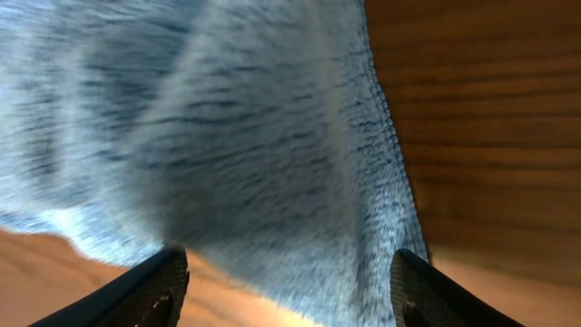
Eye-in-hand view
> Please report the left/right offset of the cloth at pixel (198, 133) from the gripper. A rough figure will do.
Left by 4 cm.
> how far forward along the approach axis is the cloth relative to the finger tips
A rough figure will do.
5 cm.
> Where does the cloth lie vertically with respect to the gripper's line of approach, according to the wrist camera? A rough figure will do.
Up by 3 cm.
